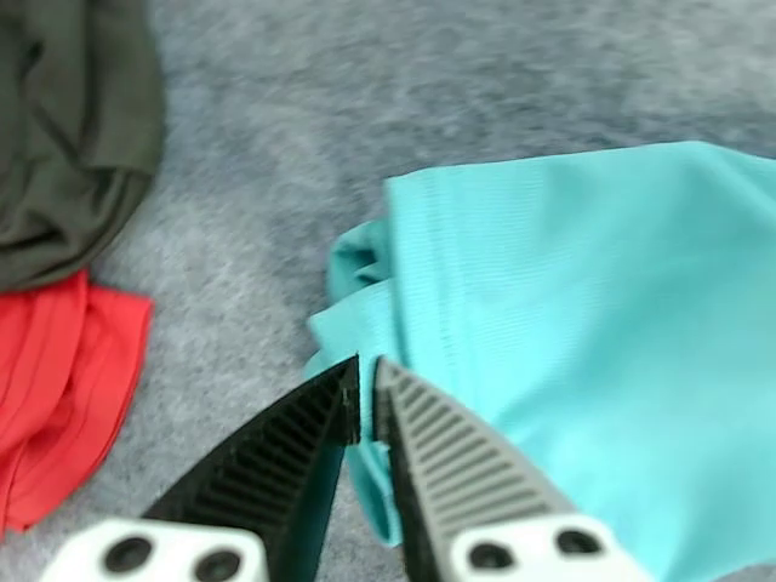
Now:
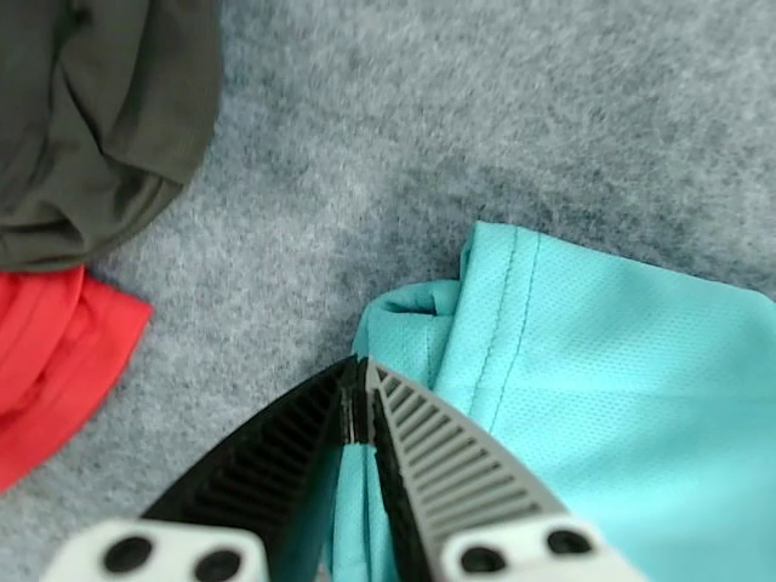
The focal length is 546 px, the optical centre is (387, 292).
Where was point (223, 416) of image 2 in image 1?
[238, 392]
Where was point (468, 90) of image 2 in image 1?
[378, 20]
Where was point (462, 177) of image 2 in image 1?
[394, 104]
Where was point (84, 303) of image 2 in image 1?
[93, 310]
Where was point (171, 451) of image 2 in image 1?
[201, 439]
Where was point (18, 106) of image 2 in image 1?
out of view
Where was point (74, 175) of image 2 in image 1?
[49, 181]
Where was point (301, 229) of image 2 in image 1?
[262, 193]
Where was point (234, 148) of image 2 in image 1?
[187, 134]
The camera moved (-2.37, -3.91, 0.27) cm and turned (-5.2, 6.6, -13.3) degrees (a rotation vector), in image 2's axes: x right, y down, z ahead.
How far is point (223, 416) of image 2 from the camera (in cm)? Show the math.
Same point in image 1: (238, 392)
Lens distortion: small
Corrected for the turn = (238, 392) rotated by (5.2, -6.6, 13.3) degrees = (156, 300)
Parallax in y = 300 − 416 = -116 px
Pixels from centre = 300 − 292 = 8 px
Depth = (focal length × move down − pixels from centre × move ahead) / parallax = (546 × (-3.91) − 8 × 0.27) / (-116) = (-2134.86 − 2.16) / (-116) = -2137.02 / (-116) = 18.4 cm
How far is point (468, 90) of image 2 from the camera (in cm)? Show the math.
Same point in image 1: (378, 20)
Lens distortion: small
Corrected for the turn = (378, 20) rotated by (5.2, -6.6, 13.3) degrees = (386, -47)
Parallax in y = -47 − 90 = -137 px
Pixels from centre = -47 − 292 = -339 px
Depth = (focal length × move down − pixels from centre × move ahead) / parallax = (546 × (-3.91) − (-339) × 0.27) / (-137) = (-2134.86 − (-91.53)) / (-137) = -2043.33 / (-137) = 14.9 cm
